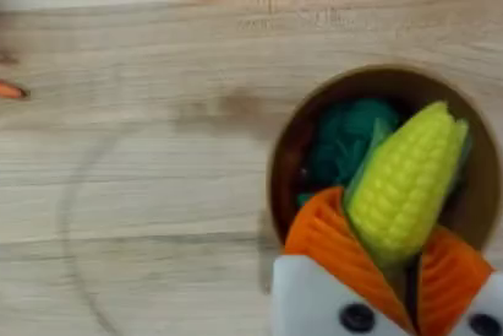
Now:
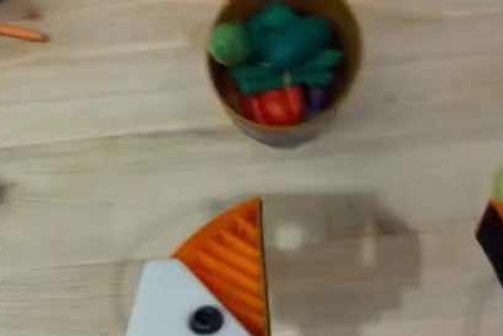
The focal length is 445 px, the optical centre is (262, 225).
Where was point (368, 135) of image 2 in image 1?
hidden
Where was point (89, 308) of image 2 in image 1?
out of view
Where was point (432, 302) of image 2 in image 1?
out of view
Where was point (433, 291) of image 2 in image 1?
out of view
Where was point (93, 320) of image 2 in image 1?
out of view
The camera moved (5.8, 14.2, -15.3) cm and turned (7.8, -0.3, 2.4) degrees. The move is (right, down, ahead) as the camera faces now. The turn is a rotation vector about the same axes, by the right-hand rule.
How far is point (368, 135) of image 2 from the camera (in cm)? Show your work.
In image 1: hidden, so can't triangulate
Estimated depth ~ 50.8 cm
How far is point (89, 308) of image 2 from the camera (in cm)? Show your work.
In image 1: out of view, so can't triangulate
Estimated depth ~ 48.0 cm
